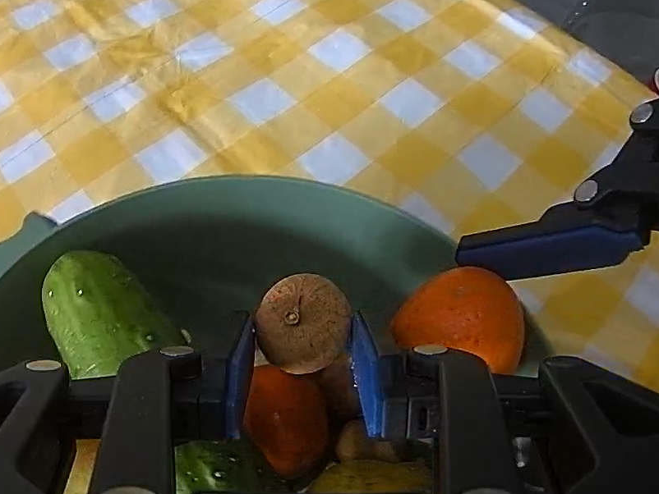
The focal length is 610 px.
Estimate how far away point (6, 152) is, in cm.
30.8
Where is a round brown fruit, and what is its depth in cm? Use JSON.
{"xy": [305, 323], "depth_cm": 15.4}
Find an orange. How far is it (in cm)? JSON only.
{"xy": [459, 317], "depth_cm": 15.7}
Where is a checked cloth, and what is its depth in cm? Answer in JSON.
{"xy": [225, 26], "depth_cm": 37.6}
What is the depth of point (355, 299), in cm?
23.3
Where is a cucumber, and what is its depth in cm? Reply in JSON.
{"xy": [106, 322], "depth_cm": 16.0}
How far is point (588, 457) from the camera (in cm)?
6.7
